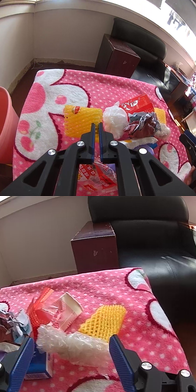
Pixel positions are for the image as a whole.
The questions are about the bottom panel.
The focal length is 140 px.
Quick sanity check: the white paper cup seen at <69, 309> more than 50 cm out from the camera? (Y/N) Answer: N
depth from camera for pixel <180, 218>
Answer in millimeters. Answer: about 874 mm
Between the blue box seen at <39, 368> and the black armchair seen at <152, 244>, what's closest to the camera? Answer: the blue box
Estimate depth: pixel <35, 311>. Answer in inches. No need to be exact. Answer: about 8 in
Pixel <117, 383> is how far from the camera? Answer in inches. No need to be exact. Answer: about 6 in
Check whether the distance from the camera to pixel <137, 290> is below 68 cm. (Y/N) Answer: Y
